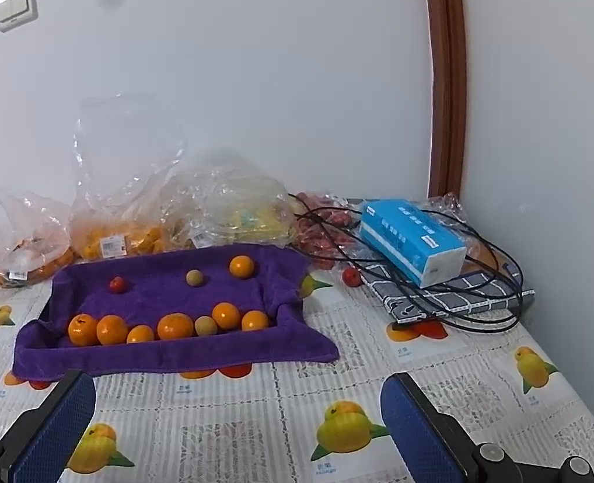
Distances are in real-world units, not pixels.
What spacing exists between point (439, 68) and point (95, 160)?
635mm

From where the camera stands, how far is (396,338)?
1.317 feet

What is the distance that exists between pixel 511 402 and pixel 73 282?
0.61m

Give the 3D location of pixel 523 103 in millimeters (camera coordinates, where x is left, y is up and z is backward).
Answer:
(-370, 224, -463)

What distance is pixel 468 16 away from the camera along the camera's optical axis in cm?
52.9

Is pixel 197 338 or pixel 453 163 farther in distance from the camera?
pixel 453 163

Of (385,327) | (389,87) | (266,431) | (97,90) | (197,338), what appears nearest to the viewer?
(266,431)

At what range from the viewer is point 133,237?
56.6cm

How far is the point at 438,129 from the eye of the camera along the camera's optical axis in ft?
2.22

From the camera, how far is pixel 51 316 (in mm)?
407

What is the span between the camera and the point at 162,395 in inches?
13.12

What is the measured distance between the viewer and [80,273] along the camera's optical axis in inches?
19.36

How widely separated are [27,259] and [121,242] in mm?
177

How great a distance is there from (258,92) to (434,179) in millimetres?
404

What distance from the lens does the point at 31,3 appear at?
1.352ft

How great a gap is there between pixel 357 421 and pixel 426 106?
0.62 metres

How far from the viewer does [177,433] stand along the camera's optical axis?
0.957ft

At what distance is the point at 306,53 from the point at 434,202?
0.37 m

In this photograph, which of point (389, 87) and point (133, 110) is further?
point (389, 87)

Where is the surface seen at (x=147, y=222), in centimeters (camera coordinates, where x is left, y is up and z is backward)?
(25.4, 3.5, -58.2)

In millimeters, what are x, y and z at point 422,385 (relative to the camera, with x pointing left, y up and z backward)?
(-137, -146, -343)

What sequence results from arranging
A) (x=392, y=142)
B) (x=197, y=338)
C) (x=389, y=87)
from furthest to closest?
(x=392, y=142)
(x=389, y=87)
(x=197, y=338)

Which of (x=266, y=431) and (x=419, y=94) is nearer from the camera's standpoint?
(x=266, y=431)
